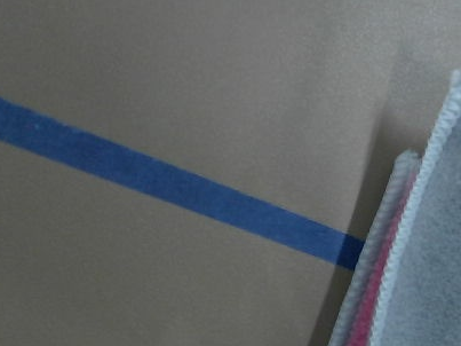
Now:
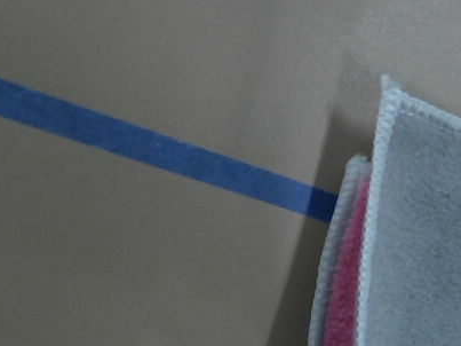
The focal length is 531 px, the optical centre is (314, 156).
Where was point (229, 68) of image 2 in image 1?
[136, 42]
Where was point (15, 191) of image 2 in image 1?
out of view
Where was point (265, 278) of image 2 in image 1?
[164, 291]
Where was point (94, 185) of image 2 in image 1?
out of view
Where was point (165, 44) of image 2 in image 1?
[58, 8]
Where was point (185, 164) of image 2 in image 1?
[74, 151]
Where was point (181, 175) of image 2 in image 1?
[67, 164]
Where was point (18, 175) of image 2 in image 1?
out of view
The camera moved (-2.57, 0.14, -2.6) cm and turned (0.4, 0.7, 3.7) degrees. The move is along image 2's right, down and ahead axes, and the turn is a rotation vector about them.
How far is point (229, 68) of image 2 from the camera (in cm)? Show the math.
In image 1: (136, 42)
Lens distortion: small
Without the rotation = (136, 42) rotated by (-0.4, -0.7, -3.7) degrees = (122, 57)
Parallax in x = 122 - 229 = -107 px
Pixels from centre = 122 - 314 = -192 px
Depth = (focal length · move right - pixels from centre · move ahead) / parallax = (531 · (-2.57) - (-192) · (-2.6)) / (-107) = (-1364.67 - 499.2) / (-107) = -1863.87 / (-107) = 17.4 cm
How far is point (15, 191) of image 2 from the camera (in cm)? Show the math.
In image 1: out of view, so can't triangulate
Estimated depth ≈ 15.2 cm
